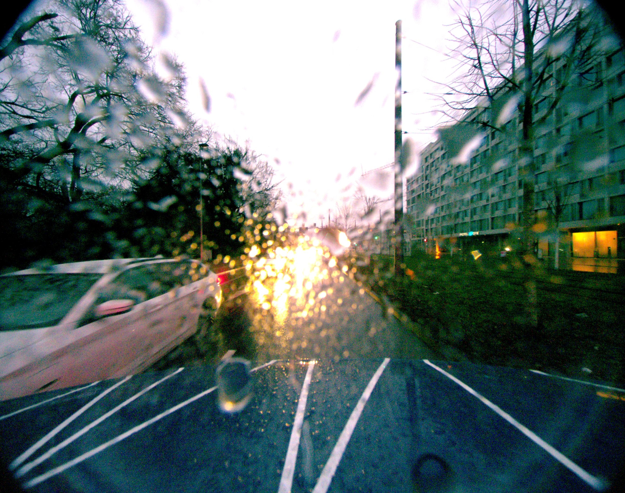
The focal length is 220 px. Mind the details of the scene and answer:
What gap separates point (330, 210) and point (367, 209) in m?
34.9

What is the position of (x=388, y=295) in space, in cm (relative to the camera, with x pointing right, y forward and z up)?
(241, 704, -149)

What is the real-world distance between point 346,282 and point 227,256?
50.8ft

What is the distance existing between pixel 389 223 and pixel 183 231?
37.2 m

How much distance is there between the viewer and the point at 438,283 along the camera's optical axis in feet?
30.1

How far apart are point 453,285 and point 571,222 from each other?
1441 inches

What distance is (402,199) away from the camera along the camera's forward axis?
825 cm

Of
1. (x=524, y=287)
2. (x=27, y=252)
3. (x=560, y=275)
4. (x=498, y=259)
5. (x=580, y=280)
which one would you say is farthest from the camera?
(x=498, y=259)

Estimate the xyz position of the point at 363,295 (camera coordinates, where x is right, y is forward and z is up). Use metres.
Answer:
(1.71, 7.59, -1.62)

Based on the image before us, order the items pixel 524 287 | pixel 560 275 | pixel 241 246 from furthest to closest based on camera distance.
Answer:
pixel 241 246 > pixel 560 275 > pixel 524 287

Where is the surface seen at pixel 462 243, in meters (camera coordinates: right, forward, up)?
(37.31, 55.10, 1.28)

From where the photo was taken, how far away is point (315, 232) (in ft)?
193

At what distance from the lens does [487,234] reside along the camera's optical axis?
4722 centimetres

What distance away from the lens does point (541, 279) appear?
388 inches

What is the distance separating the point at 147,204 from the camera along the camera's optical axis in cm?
1148

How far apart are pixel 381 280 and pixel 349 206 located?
14349 millimetres

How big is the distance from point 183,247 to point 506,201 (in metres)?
52.2

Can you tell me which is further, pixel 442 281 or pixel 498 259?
pixel 498 259

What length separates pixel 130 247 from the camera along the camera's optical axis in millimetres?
10579

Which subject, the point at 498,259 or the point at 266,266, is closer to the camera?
the point at 266,266

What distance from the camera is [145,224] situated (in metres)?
11.1

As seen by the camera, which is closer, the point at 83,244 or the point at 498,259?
the point at 83,244

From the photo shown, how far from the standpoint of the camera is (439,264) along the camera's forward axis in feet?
58.6
